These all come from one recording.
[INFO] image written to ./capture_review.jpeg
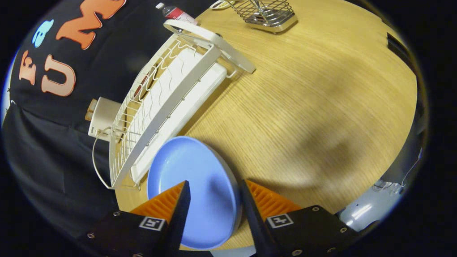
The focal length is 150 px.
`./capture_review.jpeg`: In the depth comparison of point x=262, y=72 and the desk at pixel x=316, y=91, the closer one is the desk at pixel x=316, y=91.
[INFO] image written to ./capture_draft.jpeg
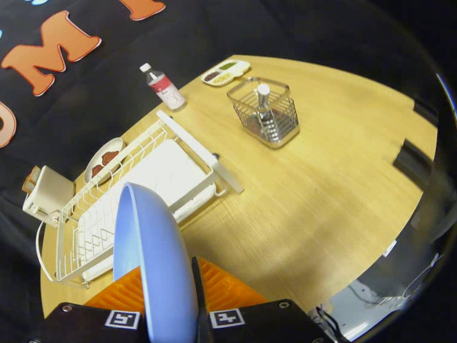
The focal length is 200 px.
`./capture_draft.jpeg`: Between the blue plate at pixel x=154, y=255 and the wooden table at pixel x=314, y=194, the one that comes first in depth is the blue plate.
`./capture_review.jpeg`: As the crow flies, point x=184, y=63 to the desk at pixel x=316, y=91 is 31.3 centimetres.
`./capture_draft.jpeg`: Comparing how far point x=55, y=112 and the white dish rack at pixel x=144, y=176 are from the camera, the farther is point x=55, y=112.
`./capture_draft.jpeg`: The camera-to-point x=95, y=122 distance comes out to 65.5 centimetres.
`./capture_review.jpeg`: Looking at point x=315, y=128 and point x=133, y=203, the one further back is point x=133, y=203.
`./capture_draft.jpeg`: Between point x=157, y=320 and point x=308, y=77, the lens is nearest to point x=157, y=320.
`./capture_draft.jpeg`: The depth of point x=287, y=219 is 22.6 centimetres.
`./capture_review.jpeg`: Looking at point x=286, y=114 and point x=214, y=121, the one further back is point x=214, y=121.
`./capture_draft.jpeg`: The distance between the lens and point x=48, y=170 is 46.8 centimetres.
